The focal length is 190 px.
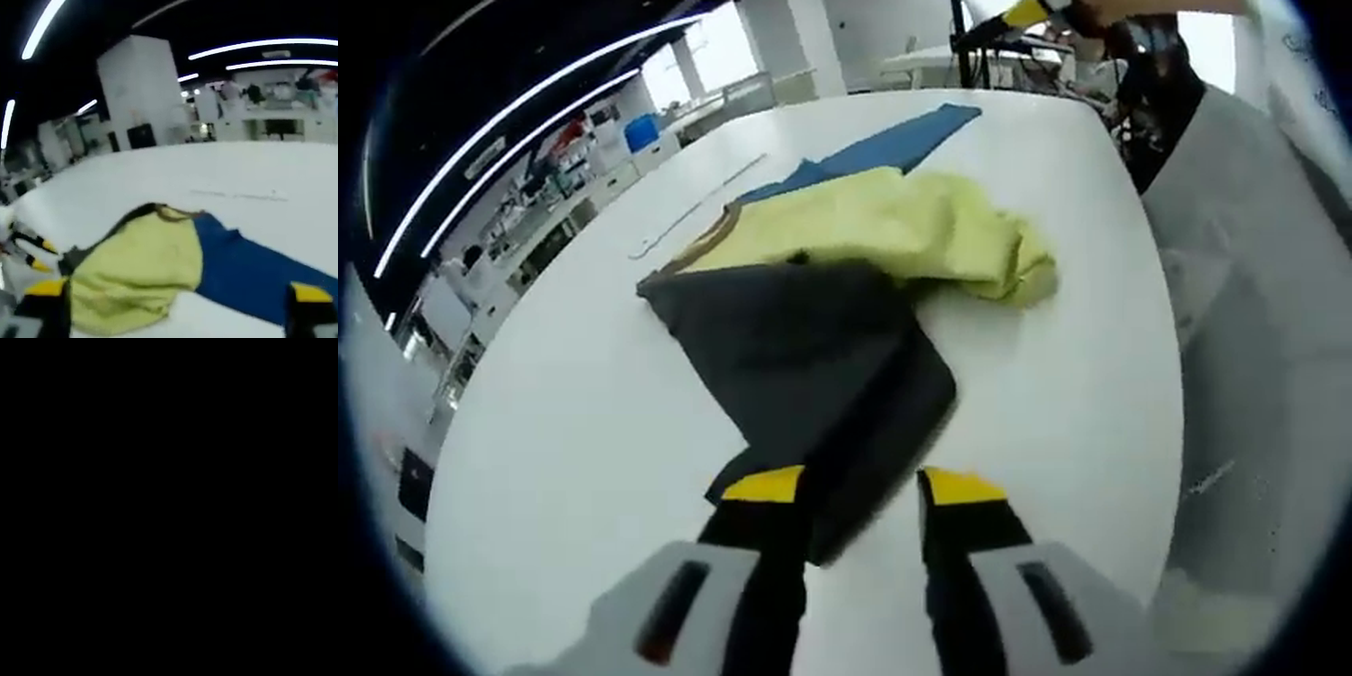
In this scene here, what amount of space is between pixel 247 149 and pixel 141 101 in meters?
2.420

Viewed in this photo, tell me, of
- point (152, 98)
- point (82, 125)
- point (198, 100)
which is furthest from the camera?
point (82, 125)

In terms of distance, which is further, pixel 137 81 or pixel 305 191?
pixel 137 81

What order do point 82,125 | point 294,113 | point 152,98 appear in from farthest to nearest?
point 82,125, point 152,98, point 294,113

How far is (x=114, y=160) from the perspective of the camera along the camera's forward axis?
4.607 ft

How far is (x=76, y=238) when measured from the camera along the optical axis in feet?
1.547

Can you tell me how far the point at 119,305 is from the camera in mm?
220

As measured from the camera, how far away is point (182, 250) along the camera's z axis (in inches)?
13.13

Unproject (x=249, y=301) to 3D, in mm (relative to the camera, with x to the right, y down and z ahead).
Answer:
(113, 181, 196)

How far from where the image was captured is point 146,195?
2.088 ft

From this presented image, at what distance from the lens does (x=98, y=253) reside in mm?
311

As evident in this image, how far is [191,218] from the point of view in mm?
425

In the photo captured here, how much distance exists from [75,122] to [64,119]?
15.78 inches

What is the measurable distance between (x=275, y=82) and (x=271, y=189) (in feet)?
20.535

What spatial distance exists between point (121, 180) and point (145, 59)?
8.904 feet

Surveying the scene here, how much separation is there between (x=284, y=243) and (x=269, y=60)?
654.8 cm

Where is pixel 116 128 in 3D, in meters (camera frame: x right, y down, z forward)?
(-0.979, -0.767, 3.390)

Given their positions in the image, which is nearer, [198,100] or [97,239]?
[97,239]

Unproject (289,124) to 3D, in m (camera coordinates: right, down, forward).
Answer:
(2.004, -0.829, 2.673)

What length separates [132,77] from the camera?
2840 millimetres

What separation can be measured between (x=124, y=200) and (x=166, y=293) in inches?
17.17

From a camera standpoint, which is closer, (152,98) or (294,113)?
(294,113)

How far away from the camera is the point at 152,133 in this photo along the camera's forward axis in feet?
9.801
